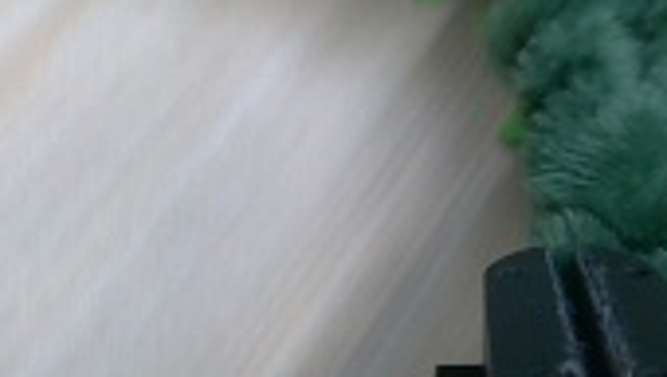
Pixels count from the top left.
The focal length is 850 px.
Is the separation between the spot at x=107, y=131 and the camera under 4 inches? Answer yes or no.
Answer: No
i need the depth for the spot at x=386, y=170
Answer: About 6.1 inches from the camera.
In this photo, does the spot at x=633, y=21 lie less than 7.1 inches from the point the shot was taken from? Answer yes or no.
Answer: Yes
How far back from the lens is the spot at x=566, y=41?
Answer: I'd say 5.2 inches.
Is the spot at x=617, y=147 in front of the spot at x=300, y=331, as seen from the camera? Answer yes or no.
Answer: Yes
